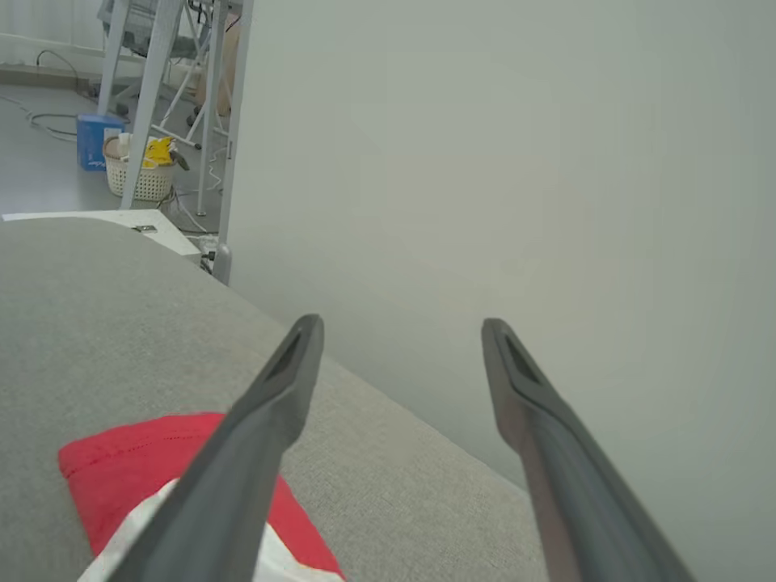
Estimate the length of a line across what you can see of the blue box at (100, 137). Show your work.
Real size ≈ 21.0 cm
Edges: (100, 115), (100, 170)
Size in the image = 170 - 115 = 55 px
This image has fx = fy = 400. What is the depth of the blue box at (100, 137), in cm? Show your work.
Depth = focal length × real size / size in the image = 400 × 21.0 / 55 = 152.7 cm
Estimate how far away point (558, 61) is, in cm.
41.3
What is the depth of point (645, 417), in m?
0.459
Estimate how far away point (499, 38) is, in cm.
43.8
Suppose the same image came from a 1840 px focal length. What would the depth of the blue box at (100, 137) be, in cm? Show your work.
Depth = focal length × real size / size in the image = 1840 × 21.0 / 55 = 702.5 cm
